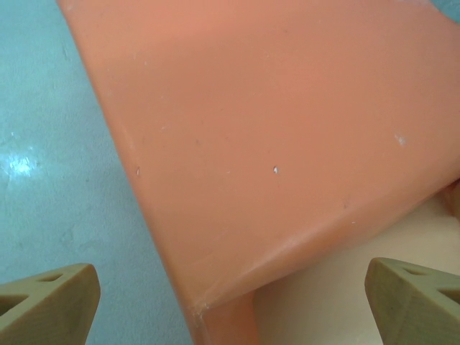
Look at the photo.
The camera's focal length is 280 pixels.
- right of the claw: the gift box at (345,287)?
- yes
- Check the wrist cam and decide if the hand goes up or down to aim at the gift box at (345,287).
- down
